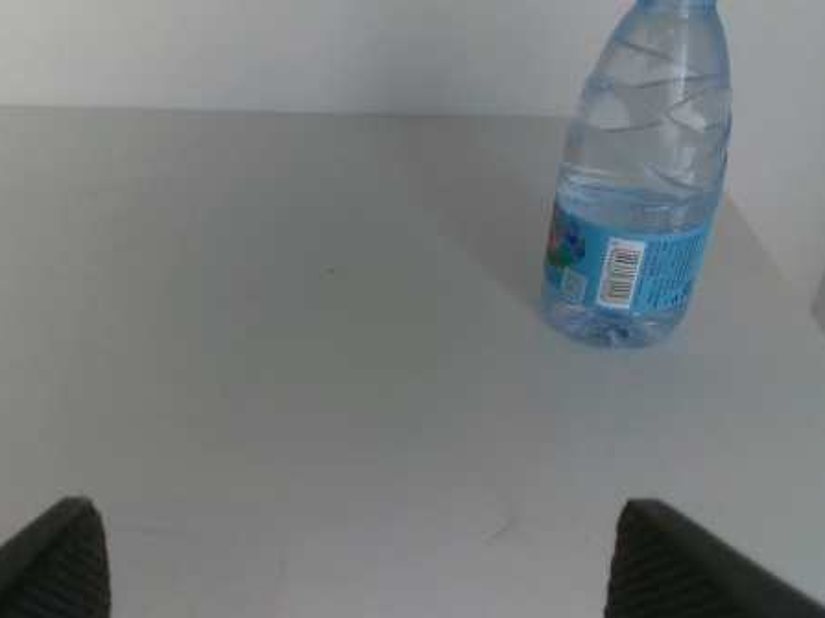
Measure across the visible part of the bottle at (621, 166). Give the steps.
True size ≈ 6.2 cm
Edges: (565, 155), (720, 186)
Size in pixels = sqrt((720 - 565)^2 + (186 - 155)^2) = 158 px
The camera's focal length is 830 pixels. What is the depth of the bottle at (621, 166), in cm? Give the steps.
Distance from the camera = focal length * true size / size in pixels = 830 * 6.2 / 158 = 32.6 cm
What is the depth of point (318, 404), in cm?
36.4
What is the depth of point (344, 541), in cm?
30.3
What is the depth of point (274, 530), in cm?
30.8
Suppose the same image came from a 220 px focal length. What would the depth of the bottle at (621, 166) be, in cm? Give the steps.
Distance from the camera = focal length * true size / size in pixels = 220 * 6.2 / 158 = 8.6 cm
